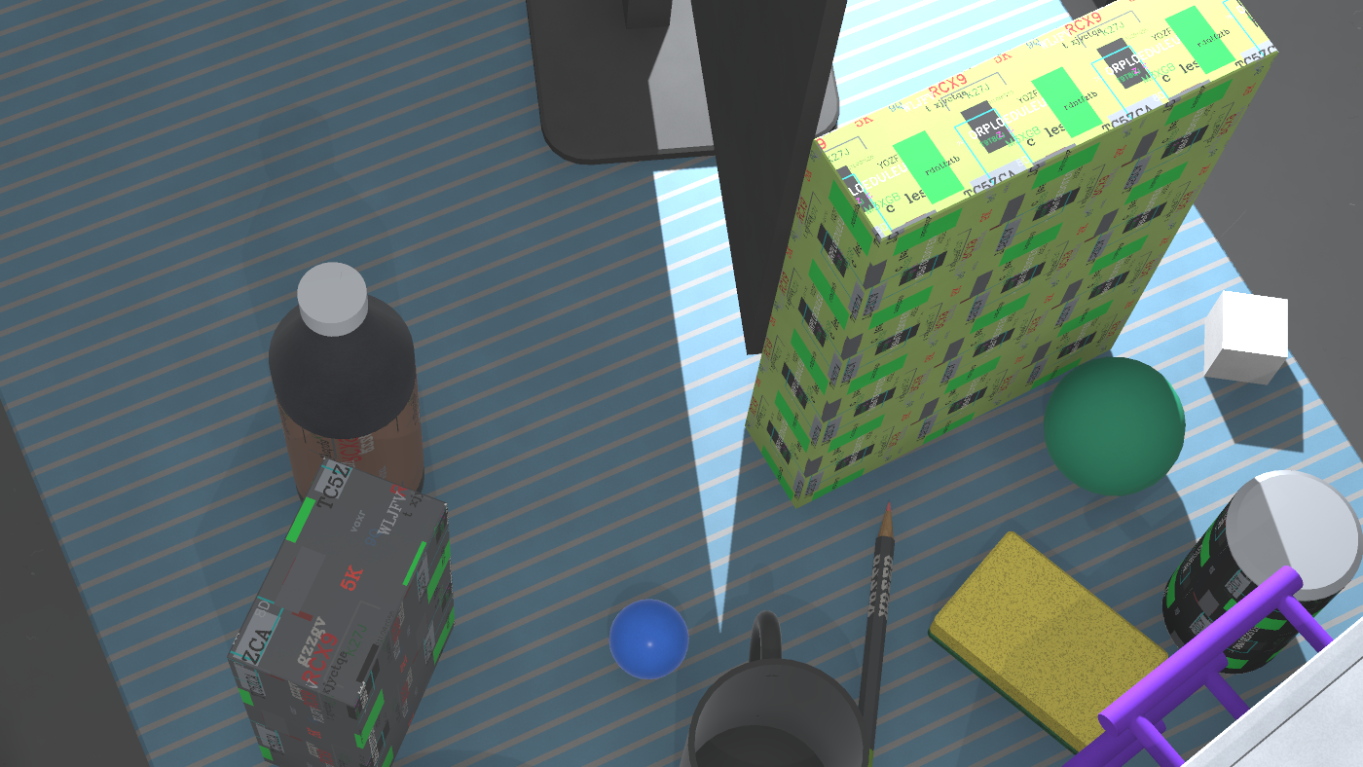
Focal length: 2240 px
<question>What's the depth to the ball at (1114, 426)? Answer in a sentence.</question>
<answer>In camera coordinates, the ball at (1114, 426) has a depth of 112.8 cm.</answer>
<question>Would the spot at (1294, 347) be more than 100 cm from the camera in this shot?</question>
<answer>Yes.</answer>
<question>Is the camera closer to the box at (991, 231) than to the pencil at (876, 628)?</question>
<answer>Yes.</answer>
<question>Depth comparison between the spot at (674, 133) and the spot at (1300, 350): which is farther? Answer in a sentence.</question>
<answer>Of the spot at (674, 133) and the spot at (1300, 350), the more remote from the camera is the spot at (1300, 350).</answer>
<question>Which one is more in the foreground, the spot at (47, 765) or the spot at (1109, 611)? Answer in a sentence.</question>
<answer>Between the spot at (47, 765) and the spot at (1109, 611), the one more in the foreground is the spot at (1109, 611).</answer>
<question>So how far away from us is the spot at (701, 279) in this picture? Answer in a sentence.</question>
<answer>The picture puts the spot at (701, 279) at a depth of 122.4 cm.</answer>
